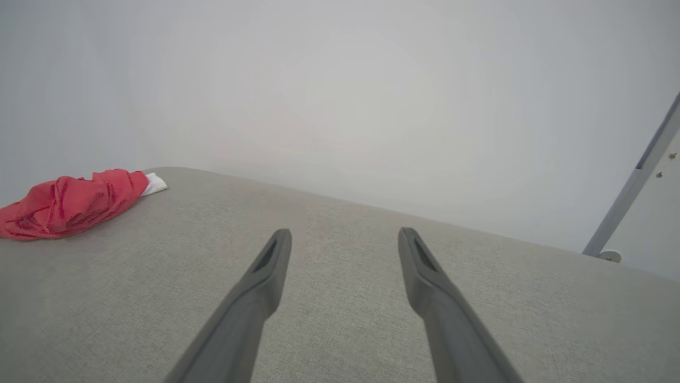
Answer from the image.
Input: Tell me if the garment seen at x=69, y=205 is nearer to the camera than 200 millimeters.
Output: No
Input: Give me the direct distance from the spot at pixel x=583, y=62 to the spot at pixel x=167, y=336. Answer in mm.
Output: 665 millimeters
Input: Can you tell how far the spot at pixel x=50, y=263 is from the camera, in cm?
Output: 33.5 centimeters
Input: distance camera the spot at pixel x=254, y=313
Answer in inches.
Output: 3.0 inches
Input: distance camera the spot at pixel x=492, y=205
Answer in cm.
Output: 54.2 centimeters
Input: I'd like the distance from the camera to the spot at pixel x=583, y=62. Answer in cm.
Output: 39.6 centimeters
